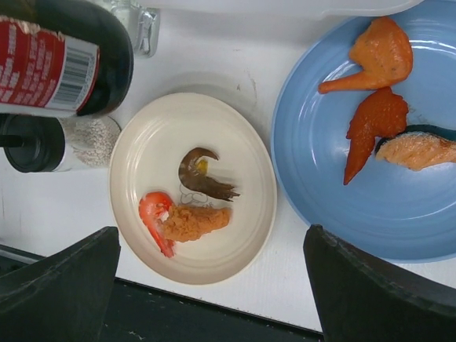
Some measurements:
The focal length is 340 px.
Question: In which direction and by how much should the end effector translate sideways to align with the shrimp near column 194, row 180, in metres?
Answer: Close to 0.020 m to the left.

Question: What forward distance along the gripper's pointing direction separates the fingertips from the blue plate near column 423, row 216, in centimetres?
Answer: 7.8 cm more.

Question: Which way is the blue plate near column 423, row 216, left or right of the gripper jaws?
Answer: From what I can see, right.

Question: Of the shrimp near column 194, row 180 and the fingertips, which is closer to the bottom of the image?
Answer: The fingertips are nearer the bottom of the image than the shrimp near column 194, row 180.

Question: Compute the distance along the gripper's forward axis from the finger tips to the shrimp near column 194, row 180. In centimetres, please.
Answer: Around 15.6 cm to go.

